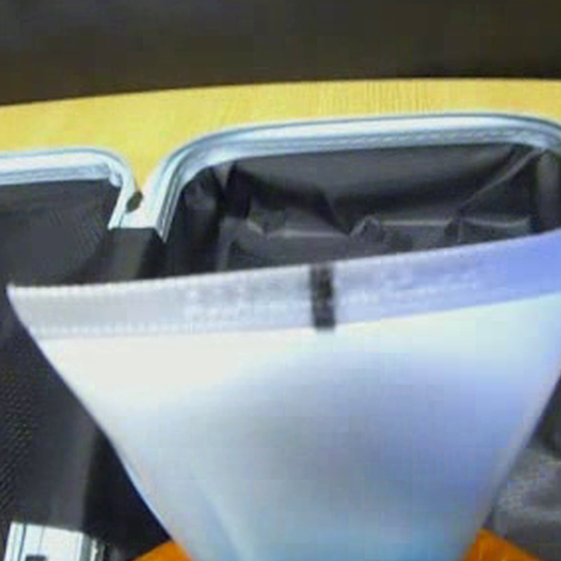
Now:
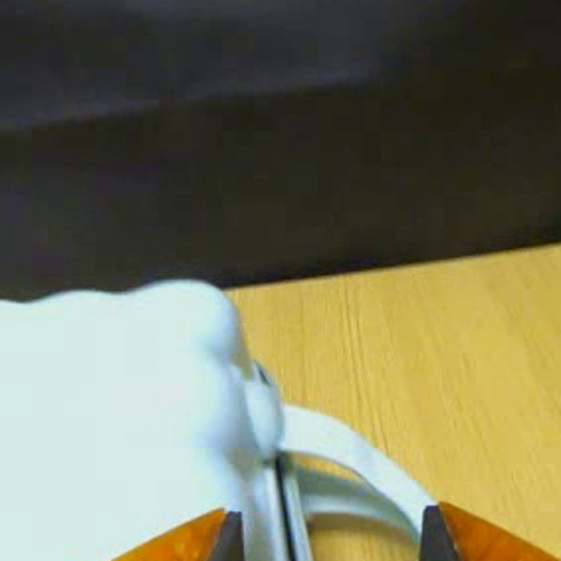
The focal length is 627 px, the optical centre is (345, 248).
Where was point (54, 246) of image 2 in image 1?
[261, 19]
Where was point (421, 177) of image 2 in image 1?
out of view
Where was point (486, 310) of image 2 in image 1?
out of view
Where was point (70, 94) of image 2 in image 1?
out of view
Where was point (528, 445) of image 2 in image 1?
out of view
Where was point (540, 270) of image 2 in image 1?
out of view
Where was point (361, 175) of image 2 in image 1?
out of view
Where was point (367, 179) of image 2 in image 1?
out of view
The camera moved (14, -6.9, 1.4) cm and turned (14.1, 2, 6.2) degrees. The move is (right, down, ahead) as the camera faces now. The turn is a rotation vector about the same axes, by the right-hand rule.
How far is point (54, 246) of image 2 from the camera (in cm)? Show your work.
Same point in image 1: (261, 19)
Lens distortion: too large to triangulate
Depth: about 46.0 cm
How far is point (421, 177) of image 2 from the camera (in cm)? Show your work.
Same point in image 1: out of view, so can't triangulate
Depth: about 46.2 cm
